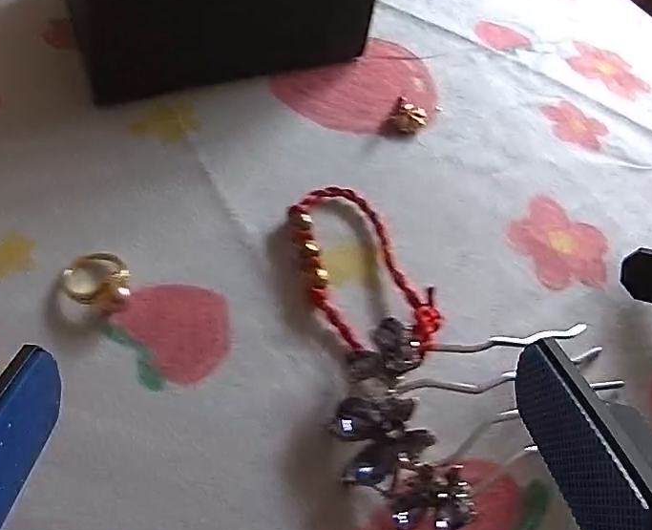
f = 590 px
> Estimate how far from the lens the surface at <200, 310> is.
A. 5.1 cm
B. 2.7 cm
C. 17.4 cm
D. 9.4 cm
C
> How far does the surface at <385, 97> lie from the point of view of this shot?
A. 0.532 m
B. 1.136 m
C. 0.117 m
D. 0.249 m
D
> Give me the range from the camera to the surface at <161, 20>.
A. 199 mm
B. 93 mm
A
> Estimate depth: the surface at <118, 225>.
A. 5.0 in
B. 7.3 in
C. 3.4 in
B
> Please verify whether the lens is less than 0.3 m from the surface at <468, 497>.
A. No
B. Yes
B
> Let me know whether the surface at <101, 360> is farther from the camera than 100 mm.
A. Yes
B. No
A
